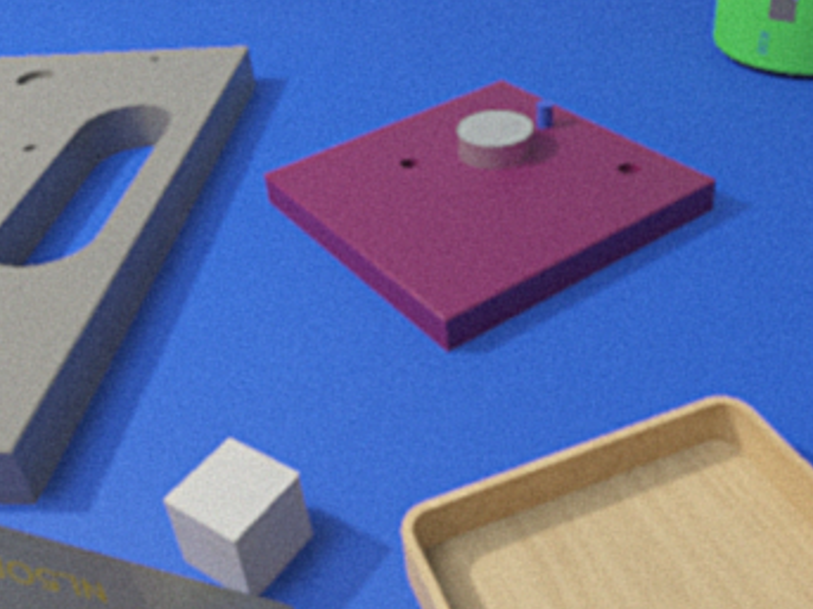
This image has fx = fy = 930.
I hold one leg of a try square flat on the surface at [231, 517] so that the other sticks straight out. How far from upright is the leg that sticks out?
about 0°
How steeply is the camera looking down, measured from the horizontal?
about 38°
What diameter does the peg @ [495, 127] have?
about 23mm
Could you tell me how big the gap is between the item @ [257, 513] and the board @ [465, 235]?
about 62mm
